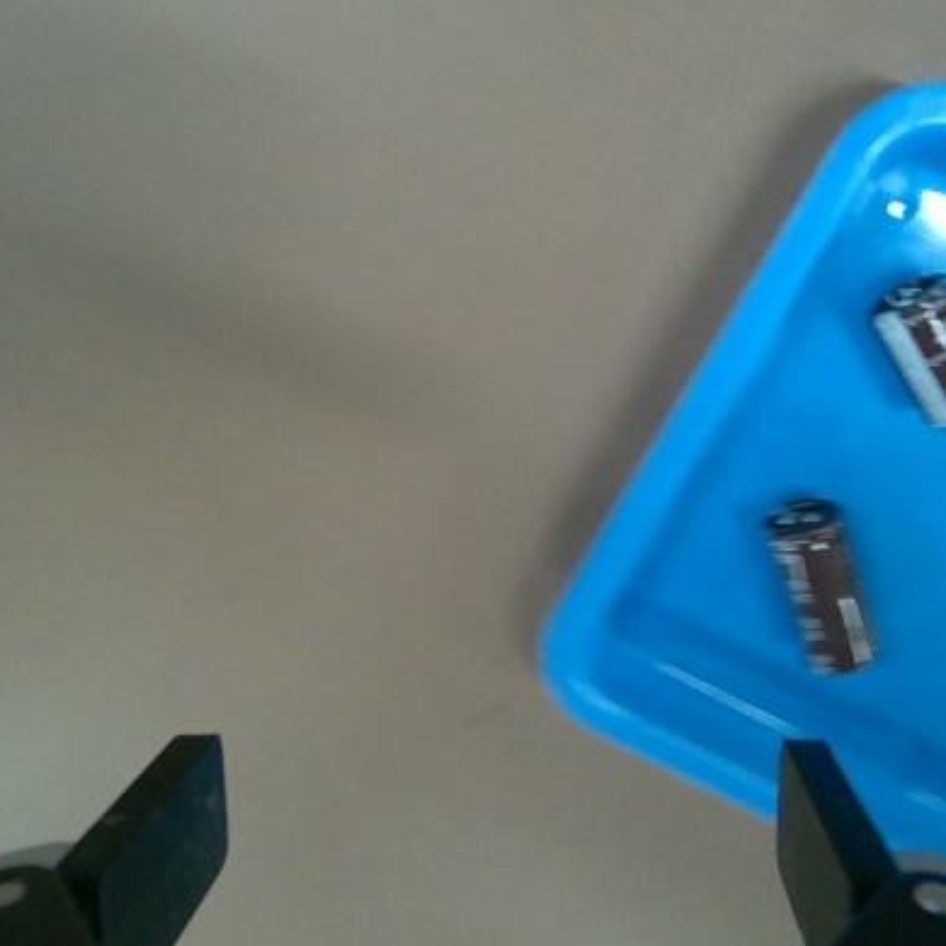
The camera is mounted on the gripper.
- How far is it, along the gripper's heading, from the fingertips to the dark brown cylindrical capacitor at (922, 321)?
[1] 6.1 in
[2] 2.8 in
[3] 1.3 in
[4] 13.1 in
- [1] 6.1 in
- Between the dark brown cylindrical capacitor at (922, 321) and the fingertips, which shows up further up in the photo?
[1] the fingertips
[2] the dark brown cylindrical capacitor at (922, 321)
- [2] the dark brown cylindrical capacitor at (922, 321)
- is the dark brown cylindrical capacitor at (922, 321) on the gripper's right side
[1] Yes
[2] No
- [1] Yes
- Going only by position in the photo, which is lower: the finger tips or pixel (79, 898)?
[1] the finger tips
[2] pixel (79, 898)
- [2] pixel (79, 898)
